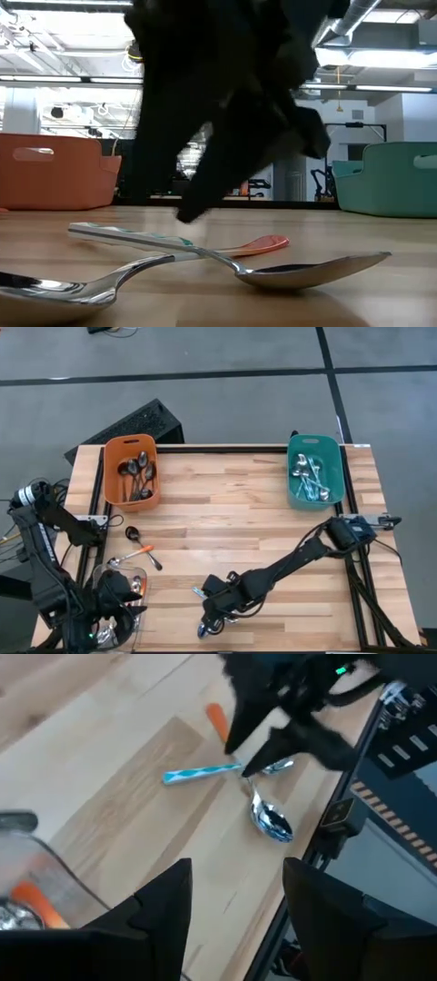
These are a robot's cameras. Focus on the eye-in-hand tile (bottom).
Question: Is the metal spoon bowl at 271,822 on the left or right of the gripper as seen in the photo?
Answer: right

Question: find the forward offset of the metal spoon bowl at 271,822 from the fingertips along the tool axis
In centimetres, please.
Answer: 23.7

